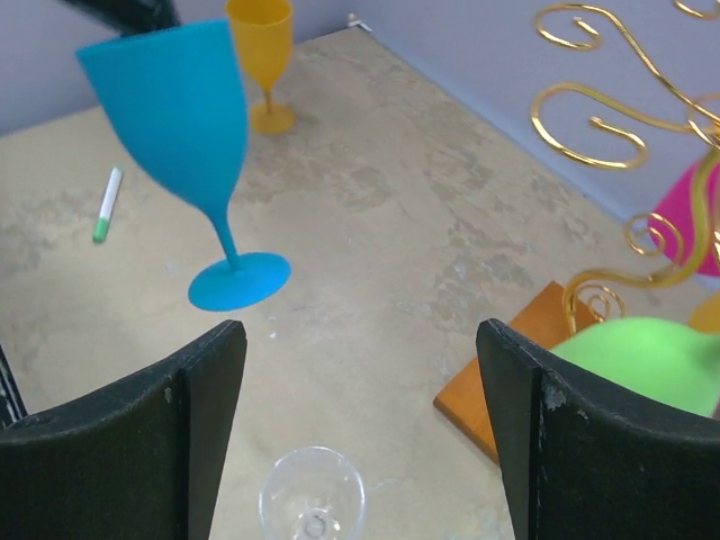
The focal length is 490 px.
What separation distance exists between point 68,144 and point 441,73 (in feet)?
1.912

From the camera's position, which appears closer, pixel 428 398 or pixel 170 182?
pixel 170 182

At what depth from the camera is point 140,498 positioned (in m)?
0.080

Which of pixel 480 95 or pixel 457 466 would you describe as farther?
pixel 480 95

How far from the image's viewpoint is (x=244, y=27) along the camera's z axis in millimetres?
584

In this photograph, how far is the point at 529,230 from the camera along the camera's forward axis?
25.18 inches

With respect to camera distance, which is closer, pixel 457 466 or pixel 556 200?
pixel 457 466

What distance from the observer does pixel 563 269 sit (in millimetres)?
603

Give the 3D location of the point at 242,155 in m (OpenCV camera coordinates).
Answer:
(-0.072, -0.070, 0.303)

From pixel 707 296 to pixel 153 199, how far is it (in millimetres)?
705

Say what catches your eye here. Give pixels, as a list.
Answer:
- clear glass [313,495]

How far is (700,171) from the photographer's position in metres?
0.279

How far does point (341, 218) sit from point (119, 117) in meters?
0.379

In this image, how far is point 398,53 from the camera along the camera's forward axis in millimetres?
874

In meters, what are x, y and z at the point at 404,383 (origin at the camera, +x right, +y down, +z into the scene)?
(0.046, 0.116, 0.499)

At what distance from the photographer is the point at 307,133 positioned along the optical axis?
2.375 feet

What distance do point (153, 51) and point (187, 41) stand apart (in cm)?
1.7

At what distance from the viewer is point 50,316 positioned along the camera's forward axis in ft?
1.693
